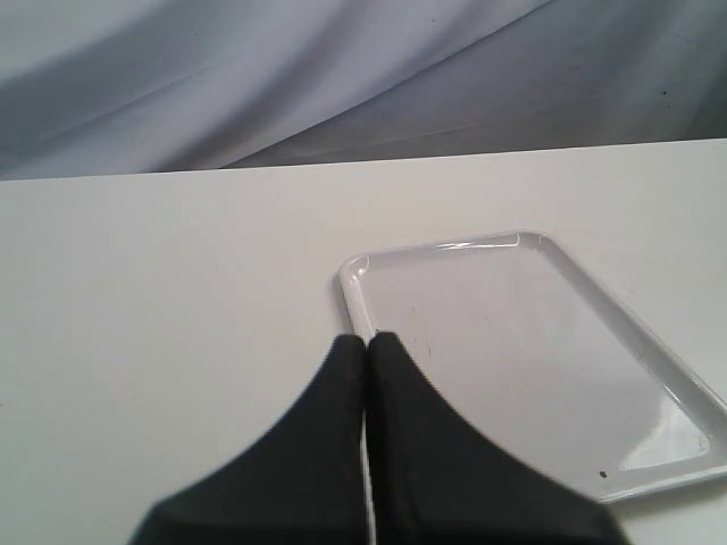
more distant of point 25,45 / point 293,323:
Point 25,45.
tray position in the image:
534,340
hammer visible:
No.
